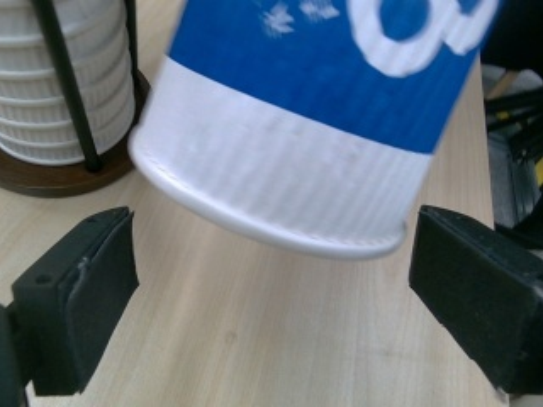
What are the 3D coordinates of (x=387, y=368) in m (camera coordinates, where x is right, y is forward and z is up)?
(0.059, 0.192, -0.084)

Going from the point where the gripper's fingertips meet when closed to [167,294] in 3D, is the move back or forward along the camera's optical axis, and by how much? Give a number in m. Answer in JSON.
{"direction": "forward", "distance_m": 0.065}

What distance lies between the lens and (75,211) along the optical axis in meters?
0.183

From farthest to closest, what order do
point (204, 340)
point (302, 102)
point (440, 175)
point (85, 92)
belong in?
point (440, 175) > point (204, 340) > point (85, 92) > point (302, 102)

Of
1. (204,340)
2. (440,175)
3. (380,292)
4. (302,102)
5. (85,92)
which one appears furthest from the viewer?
(440,175)

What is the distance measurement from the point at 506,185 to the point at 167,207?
4.420ft

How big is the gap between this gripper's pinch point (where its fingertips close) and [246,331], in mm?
89

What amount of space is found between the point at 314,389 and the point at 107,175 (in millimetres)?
150

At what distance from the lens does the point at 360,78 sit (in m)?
0.068

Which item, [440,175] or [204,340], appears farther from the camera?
[440,175]

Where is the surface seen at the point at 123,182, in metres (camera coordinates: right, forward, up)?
(-0.083, 0.199, 0.012)

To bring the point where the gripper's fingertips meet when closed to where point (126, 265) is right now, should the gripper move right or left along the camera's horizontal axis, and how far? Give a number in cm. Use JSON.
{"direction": "left", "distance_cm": 3.6}

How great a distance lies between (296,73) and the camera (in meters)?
0.066

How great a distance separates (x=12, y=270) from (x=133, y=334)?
6.5 centimetres

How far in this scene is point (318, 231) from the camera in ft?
0.260

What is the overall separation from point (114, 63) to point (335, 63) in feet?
0.422

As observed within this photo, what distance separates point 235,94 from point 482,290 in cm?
5.6

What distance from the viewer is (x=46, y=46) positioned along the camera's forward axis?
0.382ft

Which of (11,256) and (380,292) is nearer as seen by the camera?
(11,256)

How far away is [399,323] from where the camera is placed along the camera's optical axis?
20.7 cm

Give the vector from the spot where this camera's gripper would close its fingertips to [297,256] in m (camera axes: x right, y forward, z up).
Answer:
(0.015, 0.095, -0.023)

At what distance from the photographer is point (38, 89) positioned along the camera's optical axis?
0.137m

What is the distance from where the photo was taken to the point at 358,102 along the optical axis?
0.228 ft

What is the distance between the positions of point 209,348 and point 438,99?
0.476 ft

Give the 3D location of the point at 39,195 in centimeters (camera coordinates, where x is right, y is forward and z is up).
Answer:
(-12.0, 17.9, 0.4)

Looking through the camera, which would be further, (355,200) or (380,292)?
(380,292)

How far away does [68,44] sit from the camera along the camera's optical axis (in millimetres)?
128
